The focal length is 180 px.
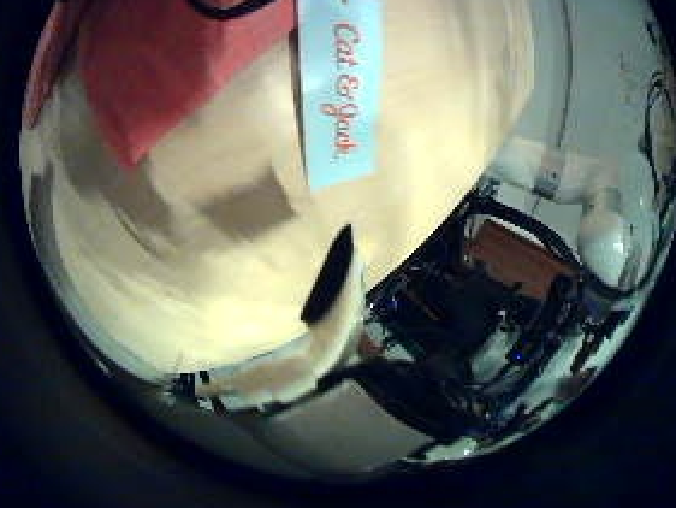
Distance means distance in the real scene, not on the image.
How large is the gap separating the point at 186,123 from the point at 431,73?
13.3cm

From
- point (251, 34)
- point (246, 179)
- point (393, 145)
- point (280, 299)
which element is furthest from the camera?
point (280, 299)

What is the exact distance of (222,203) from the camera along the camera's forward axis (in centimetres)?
7.0

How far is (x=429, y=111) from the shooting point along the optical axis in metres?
0.082

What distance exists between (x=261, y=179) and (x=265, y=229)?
0.027m

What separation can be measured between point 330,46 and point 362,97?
2.8 cm

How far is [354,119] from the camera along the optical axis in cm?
6.6

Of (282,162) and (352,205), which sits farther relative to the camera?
(352,205)

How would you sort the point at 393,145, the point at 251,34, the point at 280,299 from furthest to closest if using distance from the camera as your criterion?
1. the point at 280,299
2. the point at 393,145
3. the point at 251,34

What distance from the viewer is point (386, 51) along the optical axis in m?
0.045

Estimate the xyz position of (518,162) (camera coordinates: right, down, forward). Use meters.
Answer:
(0.318, -0.108, 0.205)

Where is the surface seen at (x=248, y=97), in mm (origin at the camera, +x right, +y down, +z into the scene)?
(-34, -49, 44)

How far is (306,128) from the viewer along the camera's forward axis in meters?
0.061

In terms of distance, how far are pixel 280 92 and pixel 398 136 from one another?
2.79 inches

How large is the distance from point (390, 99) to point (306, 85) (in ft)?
0.156

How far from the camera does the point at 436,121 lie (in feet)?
0.298

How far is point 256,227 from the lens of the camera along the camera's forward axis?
0.086 metres

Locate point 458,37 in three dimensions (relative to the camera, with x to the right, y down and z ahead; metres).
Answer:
(0.090, -0.135, 0.045)

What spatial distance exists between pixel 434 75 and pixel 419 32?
31 millimetres

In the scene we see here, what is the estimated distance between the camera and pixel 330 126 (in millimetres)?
64

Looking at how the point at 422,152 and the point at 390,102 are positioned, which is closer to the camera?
the point at 390,102

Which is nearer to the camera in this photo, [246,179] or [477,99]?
[246,179]

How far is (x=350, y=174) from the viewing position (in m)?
0.088
